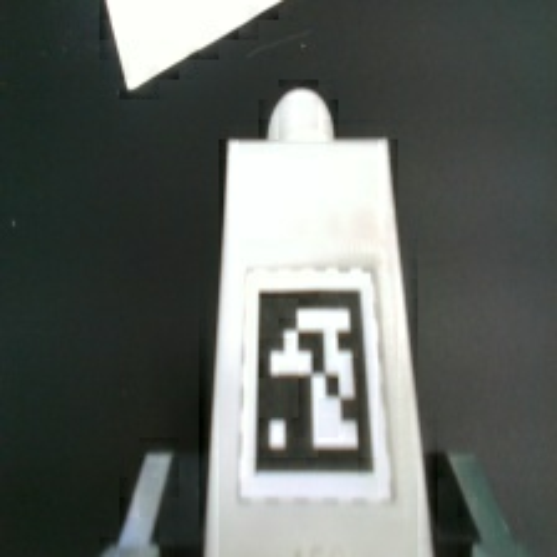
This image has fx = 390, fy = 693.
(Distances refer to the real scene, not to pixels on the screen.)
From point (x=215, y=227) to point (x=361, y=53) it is 6.8 cm.
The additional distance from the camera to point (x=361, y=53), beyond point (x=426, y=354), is 3.5 cm.
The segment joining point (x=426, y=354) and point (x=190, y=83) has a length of 9.7 cm.
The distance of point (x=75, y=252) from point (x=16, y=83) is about 5.3 cm.
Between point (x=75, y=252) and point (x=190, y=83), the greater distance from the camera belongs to point (x=190, y=83).
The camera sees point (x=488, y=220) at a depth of 12.8 cm.
